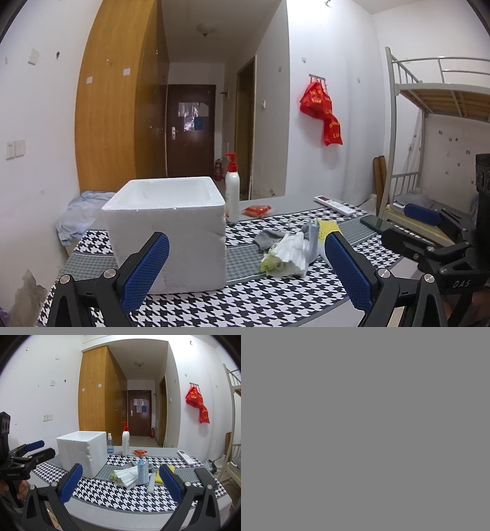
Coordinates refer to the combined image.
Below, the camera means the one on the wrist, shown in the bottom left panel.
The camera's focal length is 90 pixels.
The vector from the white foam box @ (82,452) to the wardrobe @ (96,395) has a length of 151 centimetres.
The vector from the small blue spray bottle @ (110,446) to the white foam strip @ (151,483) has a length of 36 centimetres.
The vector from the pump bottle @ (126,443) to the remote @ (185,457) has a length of 37 centimetres.
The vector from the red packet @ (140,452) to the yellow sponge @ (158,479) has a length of 25 centimetres.
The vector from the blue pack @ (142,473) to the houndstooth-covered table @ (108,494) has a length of 14 centimetres.
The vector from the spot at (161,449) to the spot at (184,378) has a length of 135 centimetres.
